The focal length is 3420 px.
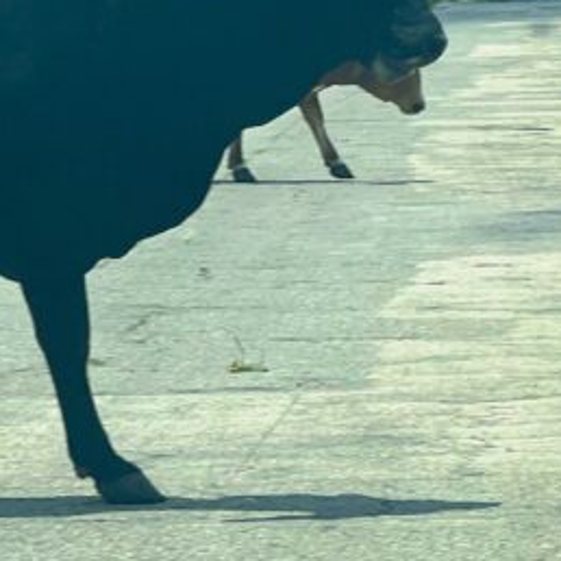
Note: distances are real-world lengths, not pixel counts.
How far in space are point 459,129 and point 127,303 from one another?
51.3 feet

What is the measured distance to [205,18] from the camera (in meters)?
10.0

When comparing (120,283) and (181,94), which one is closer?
(181,94)

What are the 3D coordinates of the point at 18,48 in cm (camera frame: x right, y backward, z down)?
(-76, -997, -68)

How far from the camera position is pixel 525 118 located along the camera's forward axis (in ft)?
110

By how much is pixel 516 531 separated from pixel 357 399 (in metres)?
3.09

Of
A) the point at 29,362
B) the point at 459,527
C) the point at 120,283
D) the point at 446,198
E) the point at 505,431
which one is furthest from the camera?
the point at 446,198

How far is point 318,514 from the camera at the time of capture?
31.6 ft

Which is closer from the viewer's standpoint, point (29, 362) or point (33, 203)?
point (33, 203)

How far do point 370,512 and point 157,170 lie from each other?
1.22 meters

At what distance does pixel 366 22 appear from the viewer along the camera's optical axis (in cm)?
1004

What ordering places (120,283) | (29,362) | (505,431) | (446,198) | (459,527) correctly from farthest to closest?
1. (446,198)
2. (120,283)
3. (29,362)
4. (505,431)
5. (459,527)

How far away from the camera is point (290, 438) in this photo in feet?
37.0

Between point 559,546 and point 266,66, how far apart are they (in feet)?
6.24

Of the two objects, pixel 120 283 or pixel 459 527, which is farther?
pixel 120 283

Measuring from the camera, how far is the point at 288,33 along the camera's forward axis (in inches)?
395

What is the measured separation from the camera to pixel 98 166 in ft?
32.8

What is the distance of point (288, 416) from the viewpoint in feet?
38.9

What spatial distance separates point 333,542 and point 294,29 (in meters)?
1.69

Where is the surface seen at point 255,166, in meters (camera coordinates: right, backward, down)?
(-0.20, -26.78, -0.89)

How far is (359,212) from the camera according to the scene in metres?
21.6

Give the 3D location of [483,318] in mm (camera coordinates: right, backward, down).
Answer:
(890, -14953, 167)

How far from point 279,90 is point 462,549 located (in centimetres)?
177
